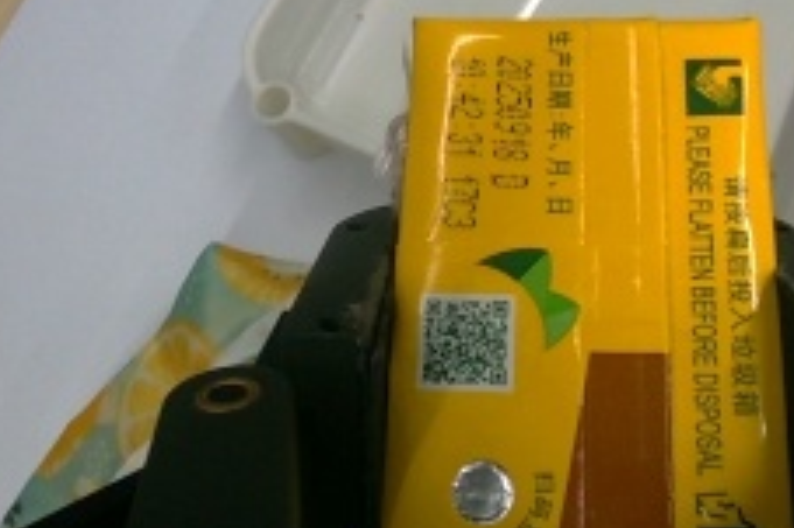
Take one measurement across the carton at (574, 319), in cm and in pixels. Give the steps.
Actual size ≈ 4.1 cm
Edge pixels: (397, 319), (774, 319)
Size in pixels = 774 − 397 = 377 px
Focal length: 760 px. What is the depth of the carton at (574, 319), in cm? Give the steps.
Depth = focal length × actual size ÷ size in pixels = 760 × 4.1 ÷ 377 = 8.3 cm
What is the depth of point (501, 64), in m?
0.090
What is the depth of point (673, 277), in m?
0.084
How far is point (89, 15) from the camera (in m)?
0.331
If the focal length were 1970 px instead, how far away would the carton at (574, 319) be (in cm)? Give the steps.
Depth = focal length × actual size ÷ size in pixels = 1970 × 4.1 ÷ 377 = 21.4 cm
